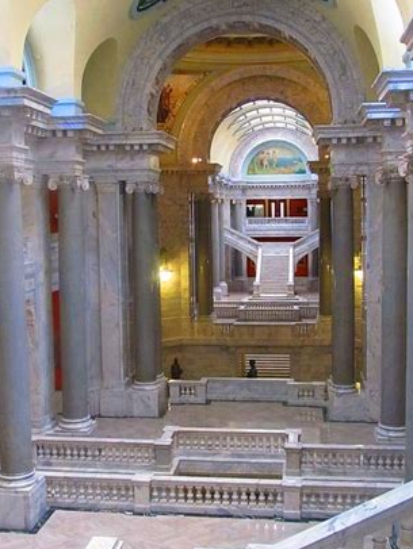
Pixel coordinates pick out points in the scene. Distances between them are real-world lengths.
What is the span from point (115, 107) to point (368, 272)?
26.0 ft

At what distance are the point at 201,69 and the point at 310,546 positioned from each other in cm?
2447

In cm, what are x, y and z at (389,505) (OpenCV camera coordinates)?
(139, 175, 533)

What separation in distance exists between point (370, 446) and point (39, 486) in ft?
21.6

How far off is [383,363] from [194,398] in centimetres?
659

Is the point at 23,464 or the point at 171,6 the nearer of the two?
the point at 23,464

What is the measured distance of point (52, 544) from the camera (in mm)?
12104

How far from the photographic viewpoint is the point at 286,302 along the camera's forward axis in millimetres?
29464

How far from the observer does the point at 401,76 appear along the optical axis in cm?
1052

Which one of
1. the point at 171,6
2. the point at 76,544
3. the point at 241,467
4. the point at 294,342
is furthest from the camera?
the point at 294,342

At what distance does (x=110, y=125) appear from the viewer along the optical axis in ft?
60.1

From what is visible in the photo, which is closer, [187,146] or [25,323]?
[25,323]

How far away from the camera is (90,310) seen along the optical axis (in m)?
18.6

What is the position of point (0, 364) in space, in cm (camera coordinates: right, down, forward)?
(-387, 169, 1305)

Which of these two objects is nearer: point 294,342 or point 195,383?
point 195,383

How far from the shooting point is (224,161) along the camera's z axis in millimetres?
44122

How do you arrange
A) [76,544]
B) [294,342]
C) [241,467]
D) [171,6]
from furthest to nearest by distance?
[294,342] → [171,6] → [241,467] → [76,544]

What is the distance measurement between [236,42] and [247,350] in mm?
11750

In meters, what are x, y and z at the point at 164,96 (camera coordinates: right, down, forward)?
(-1.71, -7.28, 28.09)

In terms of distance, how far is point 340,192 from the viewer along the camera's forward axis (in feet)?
58.8

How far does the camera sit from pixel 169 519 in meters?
12.9

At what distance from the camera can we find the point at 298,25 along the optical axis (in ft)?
58.1

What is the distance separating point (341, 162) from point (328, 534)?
13141mm
